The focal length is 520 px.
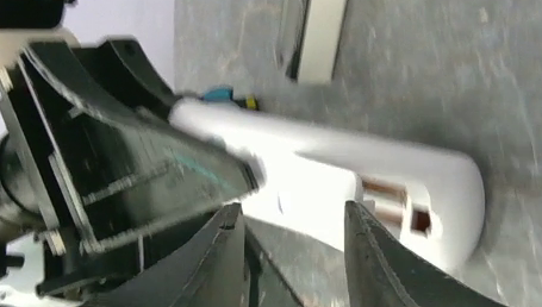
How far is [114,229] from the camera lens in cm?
23.9

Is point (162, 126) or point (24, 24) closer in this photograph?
point (162, 126)

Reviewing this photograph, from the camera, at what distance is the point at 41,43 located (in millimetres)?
239

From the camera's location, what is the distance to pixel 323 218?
7.91 inches

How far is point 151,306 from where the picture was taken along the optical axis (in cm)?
7.7

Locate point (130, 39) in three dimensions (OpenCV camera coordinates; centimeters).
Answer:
(-7.6, -6.2, 28.4)

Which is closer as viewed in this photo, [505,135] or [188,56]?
[505,135]

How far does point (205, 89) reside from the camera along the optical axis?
53.5 cm

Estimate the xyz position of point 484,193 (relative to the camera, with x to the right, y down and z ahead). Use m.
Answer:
(0.077, 0.014, 0.182)

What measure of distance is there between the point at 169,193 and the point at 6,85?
0.092 meters

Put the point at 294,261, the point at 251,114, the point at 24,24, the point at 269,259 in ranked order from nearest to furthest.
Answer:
the point at 251,114 < the point at 24,24 < the point at 294,261 < the point at 269,259

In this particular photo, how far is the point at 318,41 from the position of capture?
0.266 m

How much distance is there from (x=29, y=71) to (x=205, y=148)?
90 mm

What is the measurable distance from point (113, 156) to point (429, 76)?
14.3cm

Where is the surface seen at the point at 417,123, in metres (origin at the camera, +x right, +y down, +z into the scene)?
(0.063, -0.013, 0.216)

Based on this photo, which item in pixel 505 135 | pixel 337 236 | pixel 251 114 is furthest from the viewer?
pixel 251 114

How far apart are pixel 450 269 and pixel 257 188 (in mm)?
81

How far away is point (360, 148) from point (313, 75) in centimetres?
9.3

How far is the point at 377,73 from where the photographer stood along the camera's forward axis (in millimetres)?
242

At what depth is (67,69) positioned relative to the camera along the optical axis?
0.237 meters

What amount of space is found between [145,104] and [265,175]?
0.088 metres

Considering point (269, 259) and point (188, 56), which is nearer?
point (269, 259)

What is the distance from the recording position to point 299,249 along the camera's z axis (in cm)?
33.7
